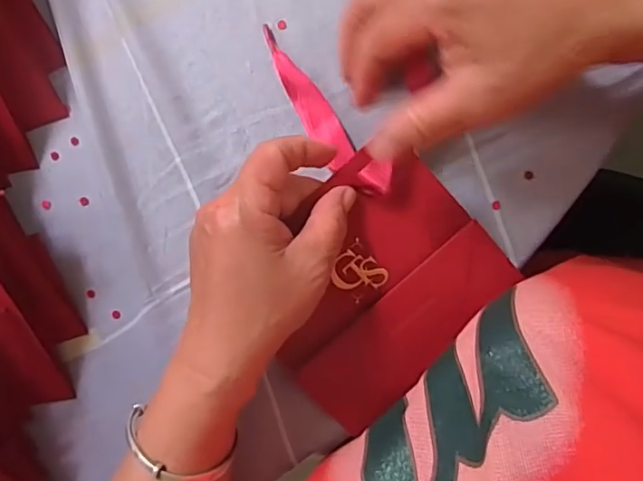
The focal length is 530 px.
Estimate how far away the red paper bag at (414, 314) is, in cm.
30.1
